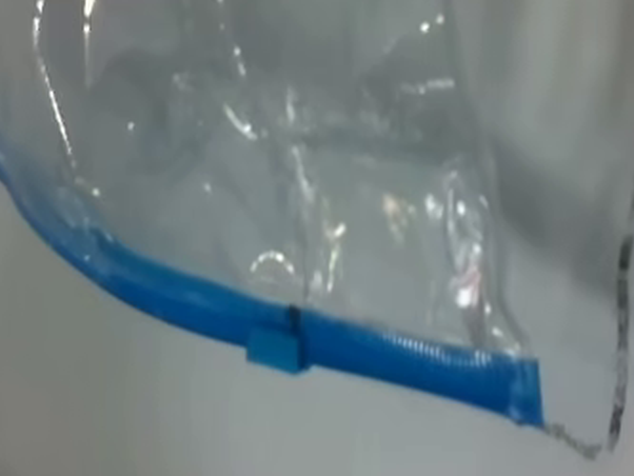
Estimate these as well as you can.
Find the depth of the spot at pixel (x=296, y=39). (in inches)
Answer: 10.0 inches.
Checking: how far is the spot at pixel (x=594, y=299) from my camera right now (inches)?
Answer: 6.9 inches.
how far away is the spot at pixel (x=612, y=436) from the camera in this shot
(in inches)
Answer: 6.9 inches.
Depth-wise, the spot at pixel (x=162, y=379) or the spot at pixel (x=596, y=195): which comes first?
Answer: The spot at pixel (x=596, y=195).
